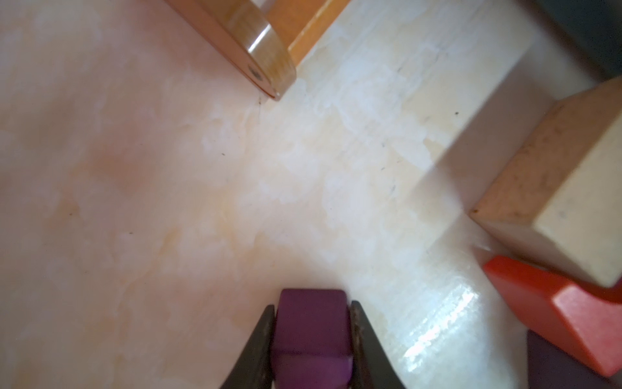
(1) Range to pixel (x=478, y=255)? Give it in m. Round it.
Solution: 0.09
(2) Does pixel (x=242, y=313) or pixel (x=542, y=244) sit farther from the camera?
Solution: pixel (x=242, y=313)
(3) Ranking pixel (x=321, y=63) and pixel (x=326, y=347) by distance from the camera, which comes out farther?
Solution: pixel (x=321, y=63)
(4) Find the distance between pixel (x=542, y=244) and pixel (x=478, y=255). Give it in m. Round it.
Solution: 0.03
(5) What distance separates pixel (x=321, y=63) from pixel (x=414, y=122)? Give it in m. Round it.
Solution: 0.05
